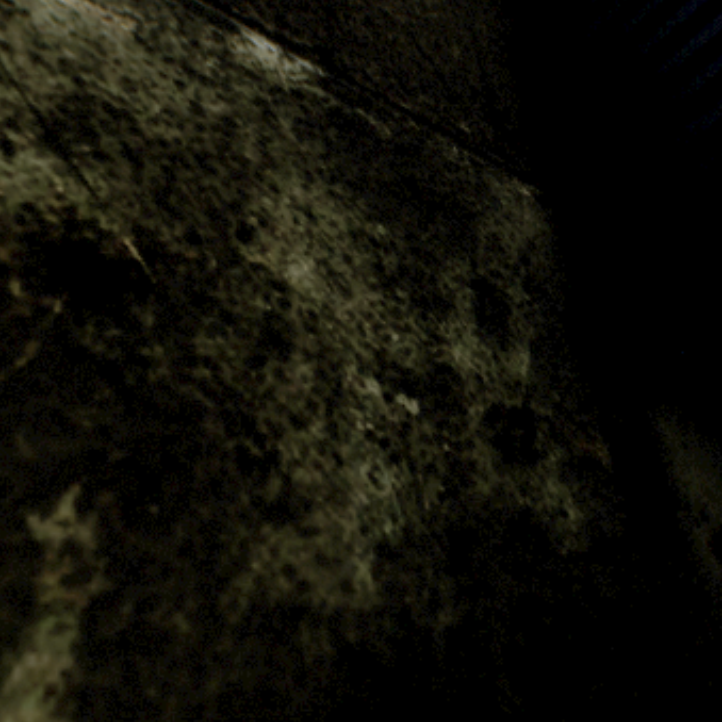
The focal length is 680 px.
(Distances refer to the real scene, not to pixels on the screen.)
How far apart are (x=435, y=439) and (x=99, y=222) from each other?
5.42 feet

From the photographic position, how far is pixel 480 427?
3.27m

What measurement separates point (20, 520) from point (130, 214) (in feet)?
4.25

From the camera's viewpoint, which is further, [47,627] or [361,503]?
[361,503]

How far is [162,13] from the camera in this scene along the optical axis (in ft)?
11.0

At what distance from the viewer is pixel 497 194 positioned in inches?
177

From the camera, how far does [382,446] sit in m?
2.82

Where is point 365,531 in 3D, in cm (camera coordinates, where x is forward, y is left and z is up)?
(255, -1, -65)

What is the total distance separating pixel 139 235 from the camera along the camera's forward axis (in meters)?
2.58

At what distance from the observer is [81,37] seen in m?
2.92

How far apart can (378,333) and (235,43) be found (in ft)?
5.64

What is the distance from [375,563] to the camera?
2.50 meters

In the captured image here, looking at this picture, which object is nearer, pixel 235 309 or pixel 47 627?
pixel 47 627

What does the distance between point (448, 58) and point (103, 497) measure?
419cm

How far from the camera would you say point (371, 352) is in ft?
10.0

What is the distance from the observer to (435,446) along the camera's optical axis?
3.02 meters

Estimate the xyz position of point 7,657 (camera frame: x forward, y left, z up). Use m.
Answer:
(1.62, 0.92, -0.77)

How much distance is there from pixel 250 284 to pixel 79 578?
1397mm

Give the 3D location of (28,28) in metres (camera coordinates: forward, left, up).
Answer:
(2.76, 1.36, 1.34)

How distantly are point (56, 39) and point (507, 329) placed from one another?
2.56m
